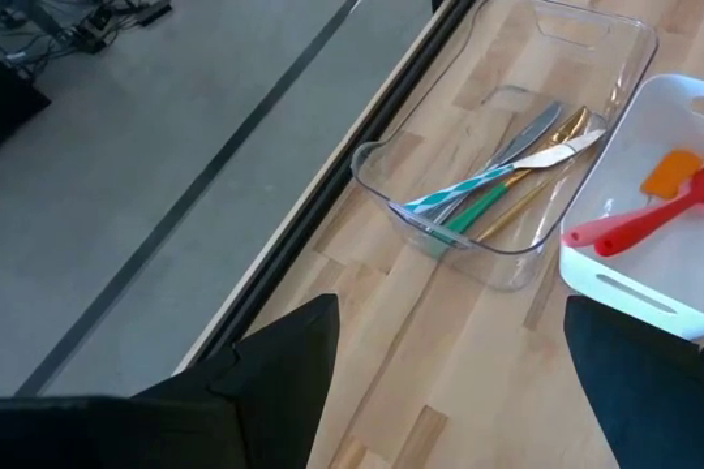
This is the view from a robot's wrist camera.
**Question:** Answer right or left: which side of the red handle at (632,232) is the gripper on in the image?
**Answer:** left

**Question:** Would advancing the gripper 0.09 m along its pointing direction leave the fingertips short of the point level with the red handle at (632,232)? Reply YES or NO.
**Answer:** YES

